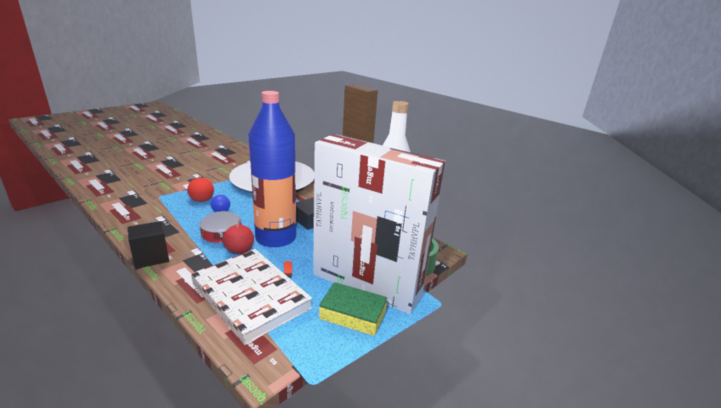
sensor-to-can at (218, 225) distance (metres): 0.840
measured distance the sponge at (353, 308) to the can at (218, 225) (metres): 0.365
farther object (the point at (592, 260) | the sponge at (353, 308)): point at (592, 260)
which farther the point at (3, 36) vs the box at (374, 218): point at (3, 36)
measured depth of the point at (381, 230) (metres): 0.652
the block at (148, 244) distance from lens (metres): 0.742
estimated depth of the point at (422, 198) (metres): 0.592
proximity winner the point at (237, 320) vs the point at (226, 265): point at (237, 320)
